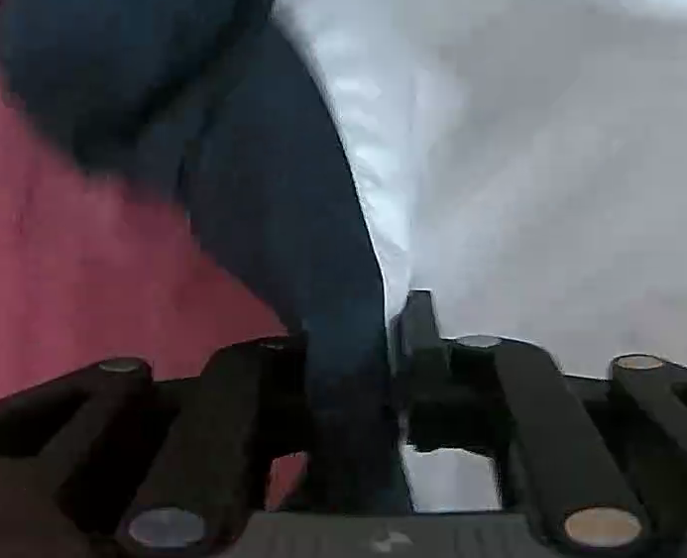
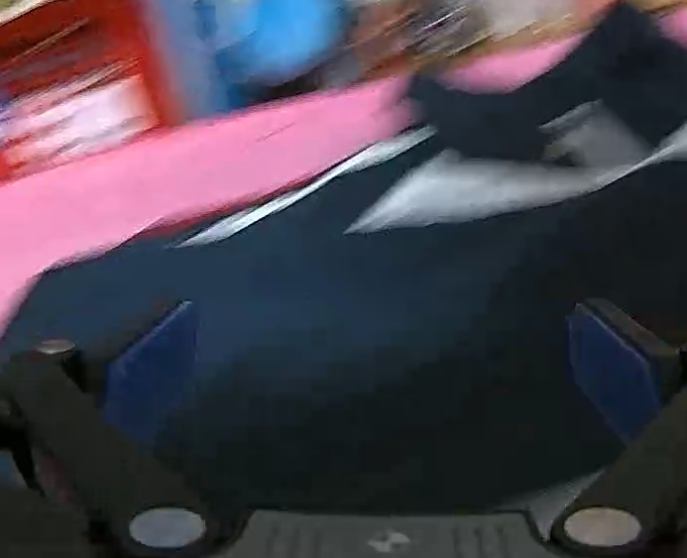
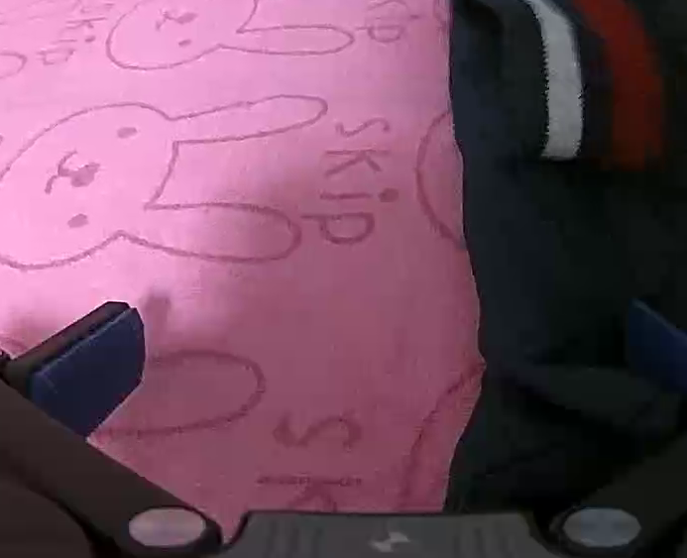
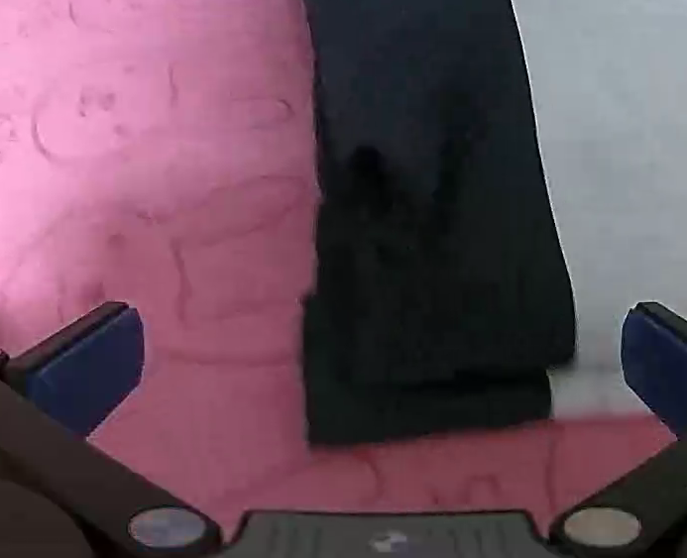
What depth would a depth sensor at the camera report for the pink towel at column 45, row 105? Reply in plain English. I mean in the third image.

The estimated depth of the pink towel at column 45, row 105 from the camera is 9.5 inches.

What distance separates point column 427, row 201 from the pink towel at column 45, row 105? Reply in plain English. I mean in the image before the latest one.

The distance from point column 427, row 201 to the pink towel at column 45, row 105 is 5.6 inches.

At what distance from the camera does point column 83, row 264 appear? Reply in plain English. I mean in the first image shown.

The camera is separated from point column 83, row 264 by 7.9 inches.

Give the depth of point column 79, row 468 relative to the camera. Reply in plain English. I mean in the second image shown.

Point column 79, row 468 lies at roughly 2.9 inches from the camera.

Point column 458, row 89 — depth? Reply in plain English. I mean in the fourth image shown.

The z-distance from the camera to point column 458, row 89 is 7.6 inches.

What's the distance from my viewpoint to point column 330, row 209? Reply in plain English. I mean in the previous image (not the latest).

From the lens, point column 330, row 209 is about 7.5 inches away.

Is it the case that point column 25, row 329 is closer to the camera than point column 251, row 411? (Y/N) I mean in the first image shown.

N.

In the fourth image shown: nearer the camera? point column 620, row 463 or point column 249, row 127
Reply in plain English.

From the camera's viewpoint, the closer of point column 620, row 463 and point column 249, row 127 is point column 620, row 463.

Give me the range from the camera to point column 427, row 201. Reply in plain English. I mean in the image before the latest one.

The camera's distance to point column 427, row 201 comes out to 7.4 inches.

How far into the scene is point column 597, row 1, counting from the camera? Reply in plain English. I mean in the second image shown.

Looking through the camera, point column 597, row 1 is about 20.8 inches away.

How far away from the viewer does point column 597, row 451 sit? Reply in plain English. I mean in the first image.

From where the picture was taken, point column 597, row 451 is about 3.0 inches away.

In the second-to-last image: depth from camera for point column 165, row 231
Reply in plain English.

In camera coordinates, point column 165, row 231 has a depth of 7.5 inches.

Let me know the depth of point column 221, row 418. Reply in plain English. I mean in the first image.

The distance between the lens and point column 221, row 418 is 3.4 inches.

